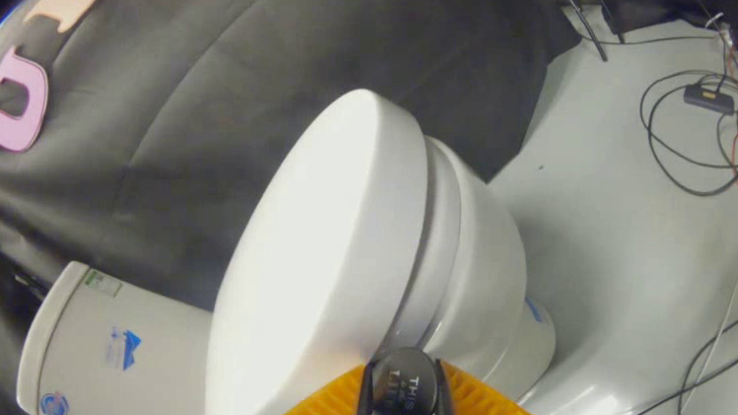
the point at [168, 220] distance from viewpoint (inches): 25.6
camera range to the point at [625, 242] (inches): 14.7
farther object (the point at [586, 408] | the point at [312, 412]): point at [586, 408]
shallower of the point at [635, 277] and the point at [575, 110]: point at [635, 277]
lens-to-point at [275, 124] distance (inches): 23.1
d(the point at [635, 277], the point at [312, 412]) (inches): 18.3
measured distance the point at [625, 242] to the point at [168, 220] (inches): 35.2
